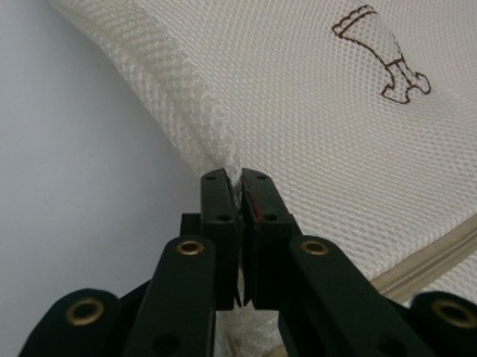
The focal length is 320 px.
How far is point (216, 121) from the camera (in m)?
0.12
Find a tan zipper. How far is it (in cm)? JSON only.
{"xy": [450, 246], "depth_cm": 17.6}
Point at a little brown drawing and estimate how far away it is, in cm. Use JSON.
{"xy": [383, 64], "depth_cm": 22.2}
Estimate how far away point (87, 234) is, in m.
0.15
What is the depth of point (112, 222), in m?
0.15
